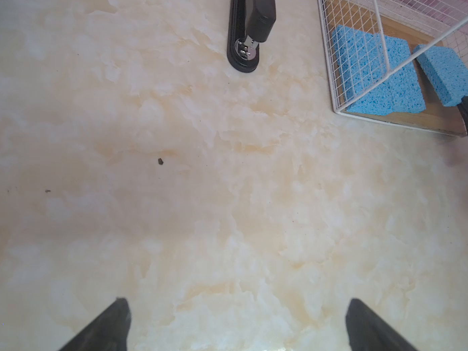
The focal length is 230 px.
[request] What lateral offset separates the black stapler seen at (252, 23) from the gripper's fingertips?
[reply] 20 mm right
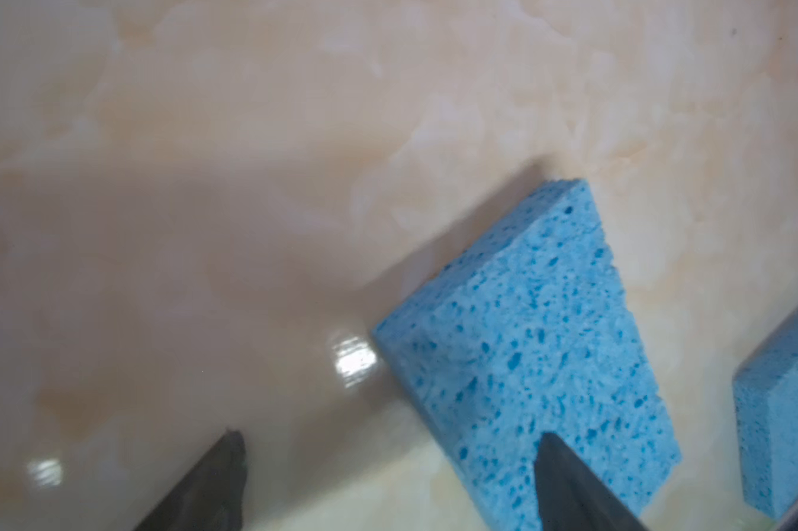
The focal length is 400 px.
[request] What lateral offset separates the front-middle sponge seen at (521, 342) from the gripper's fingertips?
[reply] 40 mm right
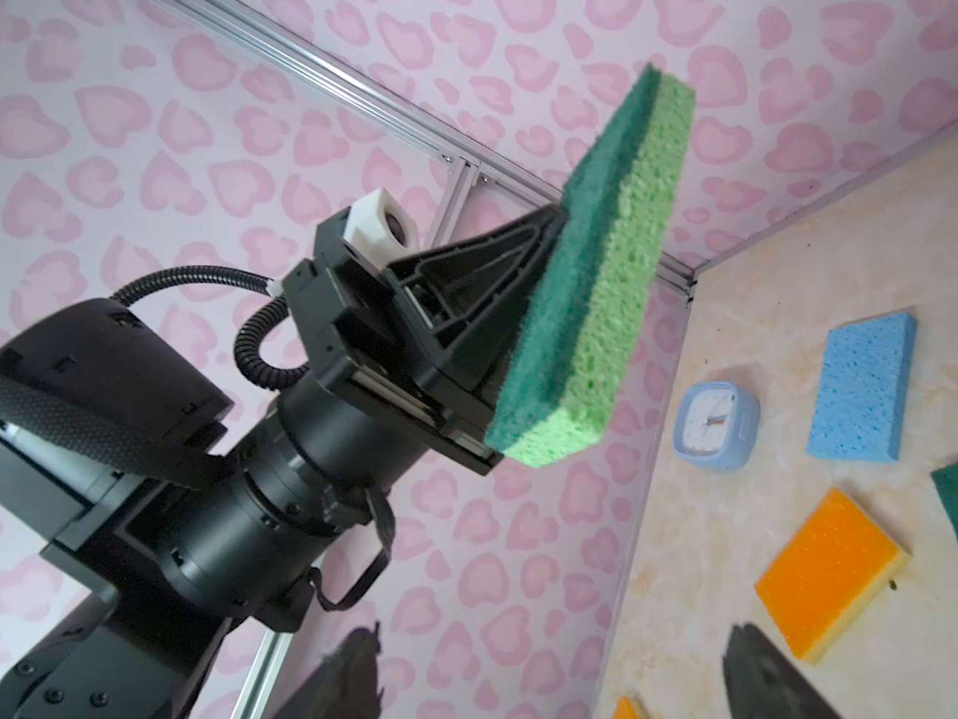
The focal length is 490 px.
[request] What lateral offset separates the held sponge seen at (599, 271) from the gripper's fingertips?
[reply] 15 mm right
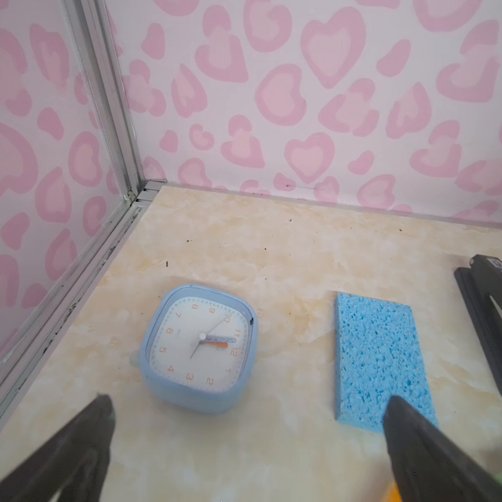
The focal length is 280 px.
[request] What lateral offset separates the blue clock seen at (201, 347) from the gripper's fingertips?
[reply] 35 mm left
